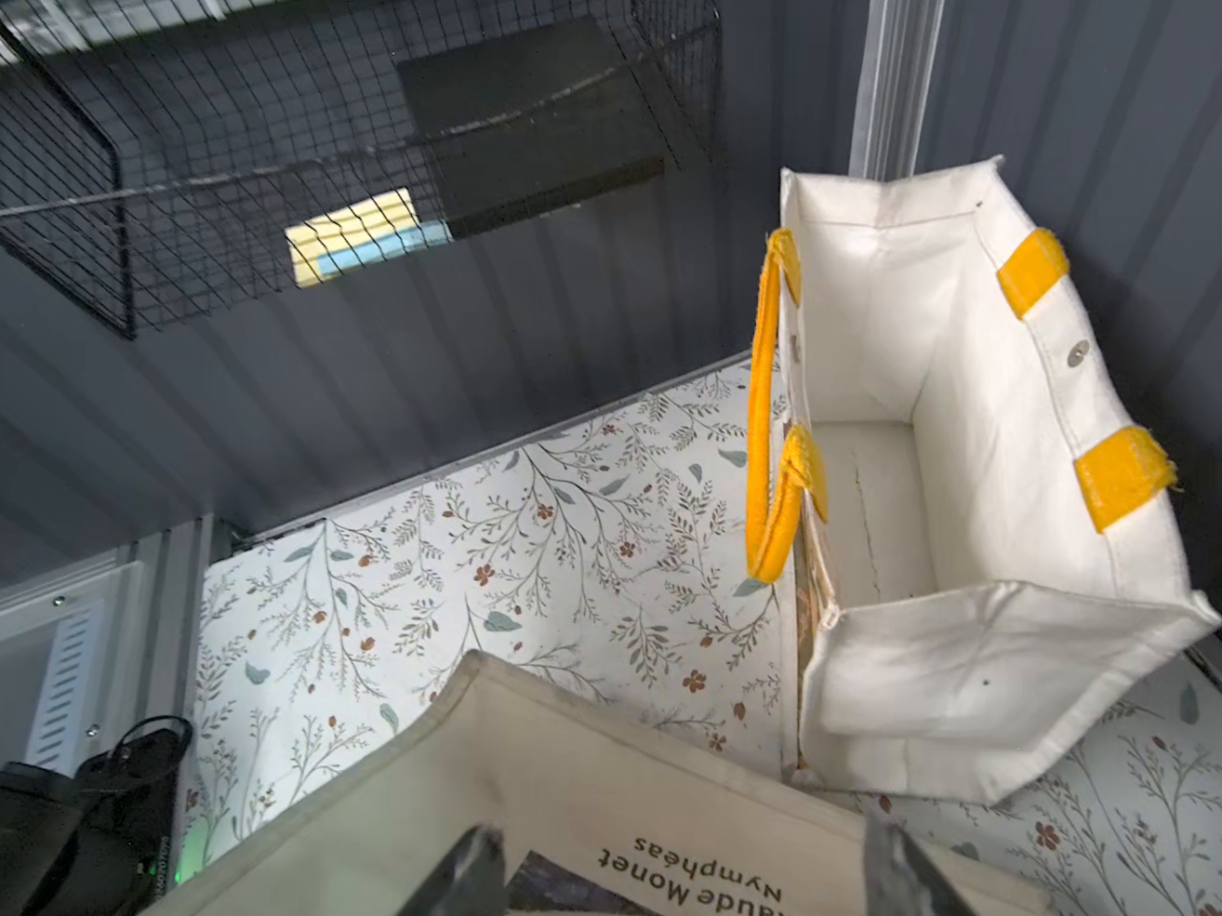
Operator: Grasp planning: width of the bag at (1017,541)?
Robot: The bag at (1017,541) measures 230 millimeters across.
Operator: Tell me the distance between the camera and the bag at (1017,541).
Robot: The bag at (1017,541) has a depth from the camera of 348 millimeters.
